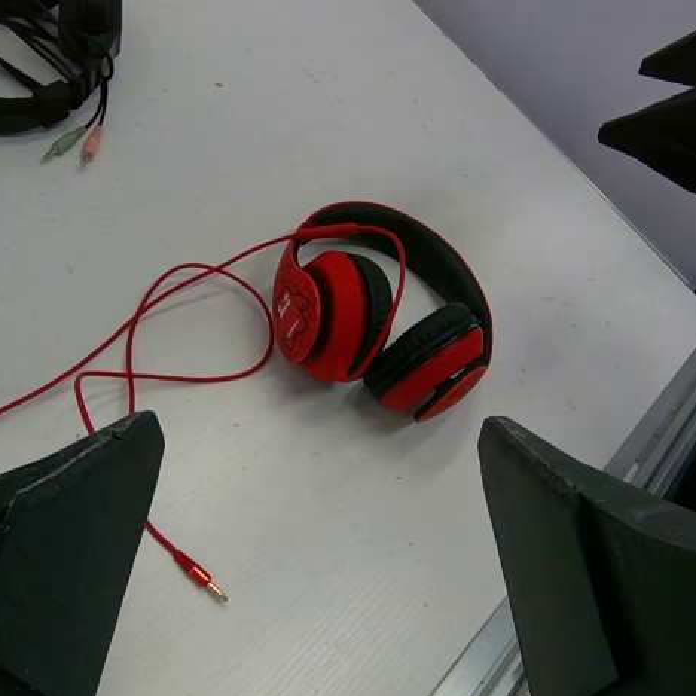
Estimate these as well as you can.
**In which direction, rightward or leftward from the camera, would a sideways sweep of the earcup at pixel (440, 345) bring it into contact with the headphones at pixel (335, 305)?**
Leftward

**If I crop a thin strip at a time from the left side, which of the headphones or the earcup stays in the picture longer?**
The earcup

